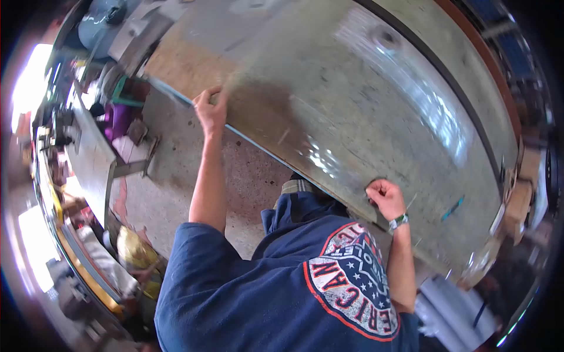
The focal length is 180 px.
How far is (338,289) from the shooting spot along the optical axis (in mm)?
187

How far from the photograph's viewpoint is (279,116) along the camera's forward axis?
0.43m

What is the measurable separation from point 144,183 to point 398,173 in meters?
1.94

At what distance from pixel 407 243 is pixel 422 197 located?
230 mm

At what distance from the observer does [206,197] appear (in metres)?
0.36

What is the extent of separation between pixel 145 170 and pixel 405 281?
1.90m

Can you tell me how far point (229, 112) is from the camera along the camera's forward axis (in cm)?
43.4

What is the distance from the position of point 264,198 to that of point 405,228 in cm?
108.3

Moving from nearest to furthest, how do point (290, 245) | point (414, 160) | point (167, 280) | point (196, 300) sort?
point (196, 300), point (167, 280), point (290, 245), point (414, 160)

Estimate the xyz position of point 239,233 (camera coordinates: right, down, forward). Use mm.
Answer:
(-373, 489, 1398)

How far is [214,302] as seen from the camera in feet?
0.50

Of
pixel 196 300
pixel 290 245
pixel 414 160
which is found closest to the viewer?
pixel 196 300

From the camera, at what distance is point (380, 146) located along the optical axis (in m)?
0.43

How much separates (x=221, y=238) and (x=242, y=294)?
0.16 meters

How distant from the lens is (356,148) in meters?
0.44

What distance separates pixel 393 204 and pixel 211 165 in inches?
17.02

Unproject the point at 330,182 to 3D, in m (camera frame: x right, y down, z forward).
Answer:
(0.118, 0.022, 0.458)

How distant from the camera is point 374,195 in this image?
42.0 cm

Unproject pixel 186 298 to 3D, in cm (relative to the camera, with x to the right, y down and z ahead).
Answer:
(-11.0, 13.8, 14.2)

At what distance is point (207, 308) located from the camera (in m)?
0.14

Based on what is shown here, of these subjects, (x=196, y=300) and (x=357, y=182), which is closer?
(x=196, y=300)

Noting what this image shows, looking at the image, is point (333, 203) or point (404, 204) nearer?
point (404, 204)
